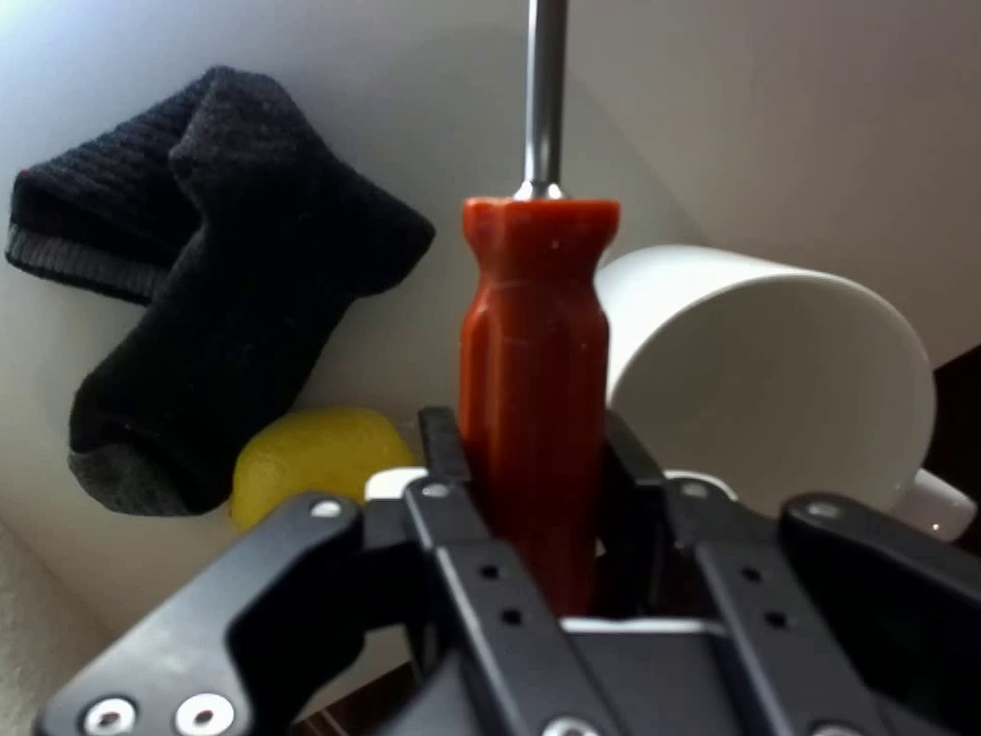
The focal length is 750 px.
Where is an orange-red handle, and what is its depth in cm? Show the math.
Pixel: (539, 338)
Edges: (472, 302), (602, 310)
Span in pixels = √((602 - 472)² + (310 - 302)²) = 130 px
Actual span ≈ 2.4 cm
Distance = focal length × actual span / span in pixels = 750 × 2.4 / 130 = 13.8 cm
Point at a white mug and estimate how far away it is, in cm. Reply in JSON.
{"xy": [779, 388], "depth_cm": 28.2}
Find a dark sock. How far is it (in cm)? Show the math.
Pixel: (245, 236)
Edges: (44, 161), (298, 394)
Span in pixels = √((298 - 44)² + (394 - 161)²) = 345 px
Actual span ≈ 12.4 cm
Distance = focal length × actual span / span in pixels = 750 × 12.4 / 345 = 27.0 cm
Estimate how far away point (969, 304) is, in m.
0.301
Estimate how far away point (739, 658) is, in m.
0.083
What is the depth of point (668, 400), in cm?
30.8
